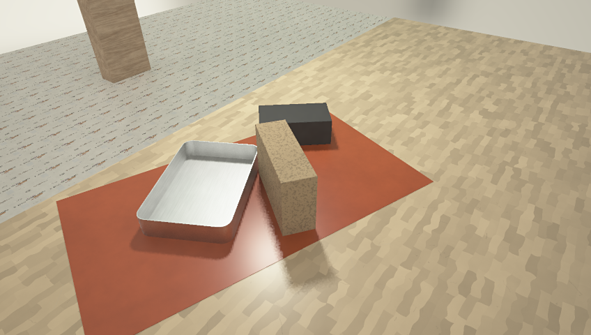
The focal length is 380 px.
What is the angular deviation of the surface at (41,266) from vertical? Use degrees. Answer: 90
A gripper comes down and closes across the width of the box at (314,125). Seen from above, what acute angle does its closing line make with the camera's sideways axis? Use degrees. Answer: 85
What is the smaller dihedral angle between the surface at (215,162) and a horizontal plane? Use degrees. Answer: 0
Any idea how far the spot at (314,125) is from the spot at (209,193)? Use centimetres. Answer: 28.2
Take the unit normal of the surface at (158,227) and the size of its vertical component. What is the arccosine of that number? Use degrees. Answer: 90
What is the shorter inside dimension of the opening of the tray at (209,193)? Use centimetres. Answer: 16.5
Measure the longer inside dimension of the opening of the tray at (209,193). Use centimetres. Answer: 24.4
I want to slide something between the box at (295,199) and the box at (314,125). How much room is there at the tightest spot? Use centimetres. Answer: 8.3
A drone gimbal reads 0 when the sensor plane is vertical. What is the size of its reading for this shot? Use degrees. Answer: 37
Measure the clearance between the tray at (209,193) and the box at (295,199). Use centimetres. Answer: 0.4
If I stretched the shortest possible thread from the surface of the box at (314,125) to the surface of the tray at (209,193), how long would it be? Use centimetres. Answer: 5.1
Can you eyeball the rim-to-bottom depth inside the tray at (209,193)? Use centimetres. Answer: 3.9
